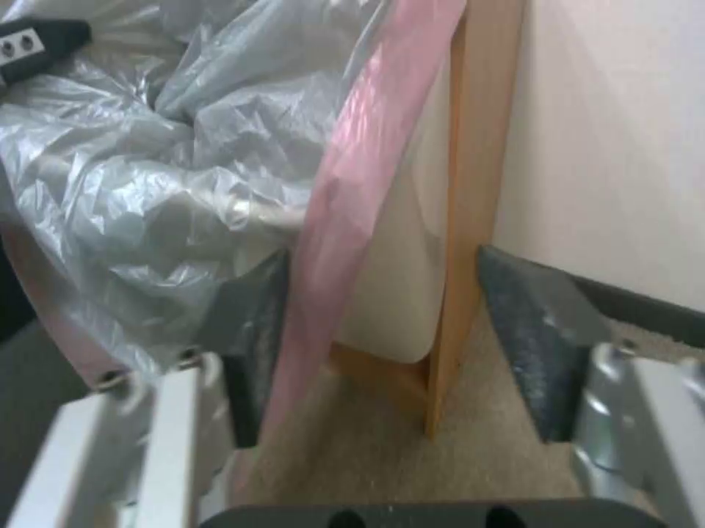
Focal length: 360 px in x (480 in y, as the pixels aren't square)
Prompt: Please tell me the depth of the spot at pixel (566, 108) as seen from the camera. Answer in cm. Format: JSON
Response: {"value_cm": 55.0}

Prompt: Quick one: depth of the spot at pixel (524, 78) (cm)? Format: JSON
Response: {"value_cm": 56.3}

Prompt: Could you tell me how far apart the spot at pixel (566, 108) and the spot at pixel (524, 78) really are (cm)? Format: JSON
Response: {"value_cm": 7.3}

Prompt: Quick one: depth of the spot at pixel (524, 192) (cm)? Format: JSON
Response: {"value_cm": 63.9}

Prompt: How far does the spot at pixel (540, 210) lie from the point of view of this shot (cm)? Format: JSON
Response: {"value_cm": 63.6}

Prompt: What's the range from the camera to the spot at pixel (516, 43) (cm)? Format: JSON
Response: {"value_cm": 52.1}

